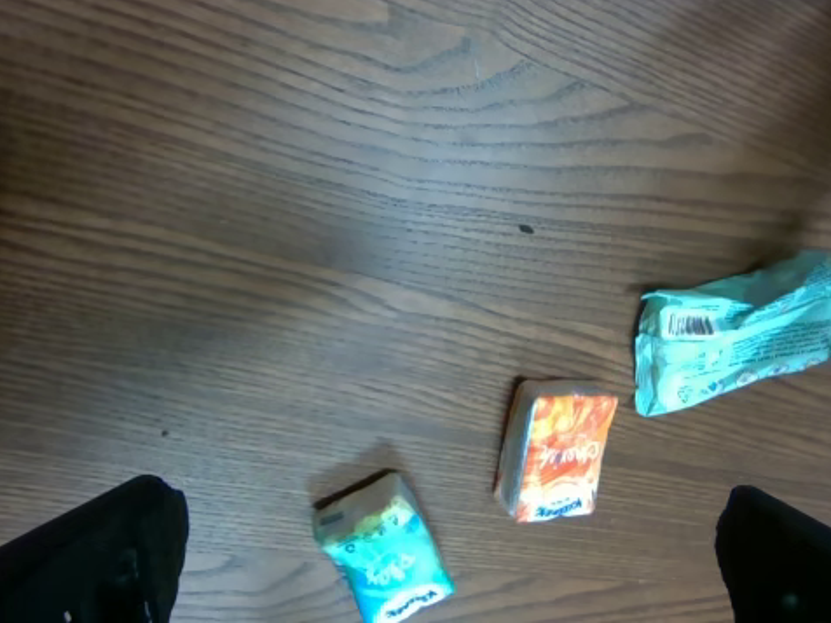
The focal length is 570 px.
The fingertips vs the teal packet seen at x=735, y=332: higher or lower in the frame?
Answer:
lower
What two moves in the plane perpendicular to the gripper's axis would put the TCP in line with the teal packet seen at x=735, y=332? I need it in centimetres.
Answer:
right 15.9 and down 7.5
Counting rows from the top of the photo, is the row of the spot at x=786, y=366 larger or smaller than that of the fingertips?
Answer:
smaller
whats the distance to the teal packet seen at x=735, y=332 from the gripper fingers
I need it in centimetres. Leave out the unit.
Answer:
26.8
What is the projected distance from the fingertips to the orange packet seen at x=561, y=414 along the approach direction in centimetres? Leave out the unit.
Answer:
17.3
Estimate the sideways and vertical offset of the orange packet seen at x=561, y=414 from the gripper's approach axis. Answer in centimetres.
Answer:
right 6.1 and down 10.7
